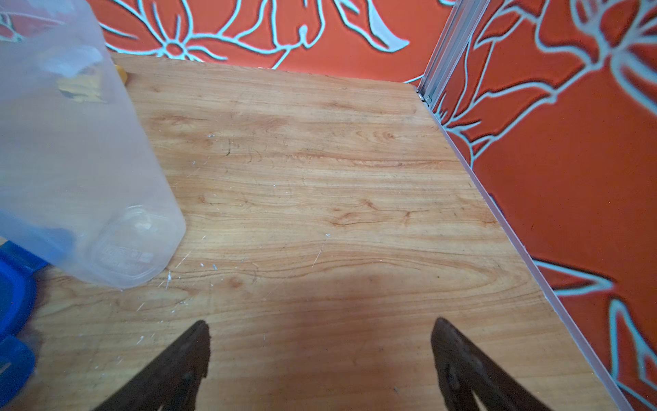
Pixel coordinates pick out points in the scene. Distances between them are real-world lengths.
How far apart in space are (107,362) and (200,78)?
0.336 m

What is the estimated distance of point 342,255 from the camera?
0.197 meters

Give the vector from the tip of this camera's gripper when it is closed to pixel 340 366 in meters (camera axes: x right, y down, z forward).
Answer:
(0.012, 0.049, 0.054)

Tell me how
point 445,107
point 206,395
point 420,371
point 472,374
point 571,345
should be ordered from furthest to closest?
point 445,107 → point 571,345 → point 420,371 → point 206,395 → point 472,374

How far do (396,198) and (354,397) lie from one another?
16.8 cm

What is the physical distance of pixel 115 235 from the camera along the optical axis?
127 millimetres

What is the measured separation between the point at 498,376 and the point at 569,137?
291 millimetres

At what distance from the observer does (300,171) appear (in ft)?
0.824

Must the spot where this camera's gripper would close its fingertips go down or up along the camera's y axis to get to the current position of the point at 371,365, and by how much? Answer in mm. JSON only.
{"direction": "down", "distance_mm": 50}

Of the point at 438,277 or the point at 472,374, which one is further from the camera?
the point at 438,277

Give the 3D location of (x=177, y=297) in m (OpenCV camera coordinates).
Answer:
(-0.100, 0.063, 0.160)

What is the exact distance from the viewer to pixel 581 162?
0.747ft

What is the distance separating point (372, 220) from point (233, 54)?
377mm

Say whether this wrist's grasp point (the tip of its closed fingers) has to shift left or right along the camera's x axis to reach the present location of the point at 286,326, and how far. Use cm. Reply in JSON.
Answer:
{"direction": "left", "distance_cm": 2.4}

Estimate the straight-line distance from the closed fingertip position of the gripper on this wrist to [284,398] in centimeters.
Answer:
7.4

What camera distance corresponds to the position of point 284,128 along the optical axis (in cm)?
29.4

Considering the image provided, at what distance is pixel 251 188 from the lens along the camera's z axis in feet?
0.742

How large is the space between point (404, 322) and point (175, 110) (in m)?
0.326

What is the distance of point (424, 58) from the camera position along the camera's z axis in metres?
0.439

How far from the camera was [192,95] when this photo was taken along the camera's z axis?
0.310m

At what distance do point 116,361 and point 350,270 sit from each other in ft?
0.518

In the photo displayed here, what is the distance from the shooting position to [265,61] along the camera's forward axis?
42.0 cm

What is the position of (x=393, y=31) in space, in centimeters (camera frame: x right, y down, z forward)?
(12.7, -27.9, 40.8)

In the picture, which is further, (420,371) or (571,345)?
(571,345)

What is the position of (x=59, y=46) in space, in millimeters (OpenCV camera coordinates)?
(-88, -48, 77)

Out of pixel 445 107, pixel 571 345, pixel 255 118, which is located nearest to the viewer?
pixel 571 345

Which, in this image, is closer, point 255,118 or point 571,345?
point 571,345
